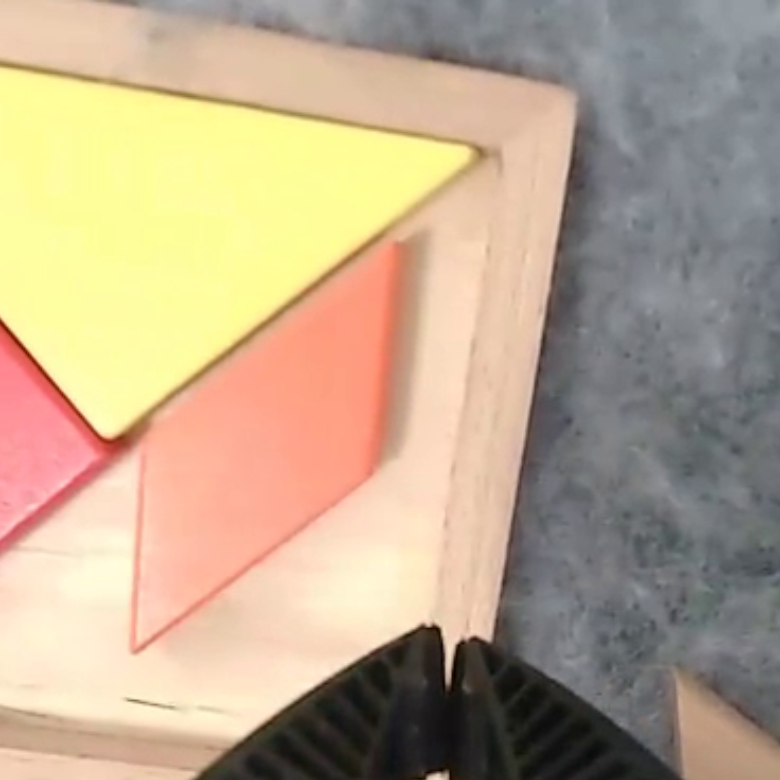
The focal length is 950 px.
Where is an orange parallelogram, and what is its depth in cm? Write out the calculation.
Pixel: (270, 435)
Opposite edges: (210, 373), (319, 514)
Size in pixels = sqrt((319 - 210)^2 + (514 - 373)^2) = 178 px
Real size ≈ 2.8 cm
Distance = focal length * real size / size in pixels = 950 * 2.8 / 178 = 14.9 cm
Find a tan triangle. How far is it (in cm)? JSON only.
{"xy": [755, 774], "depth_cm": 16.4}
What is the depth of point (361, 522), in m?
0.160
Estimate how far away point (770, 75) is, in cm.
14.8
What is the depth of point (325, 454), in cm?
15.3
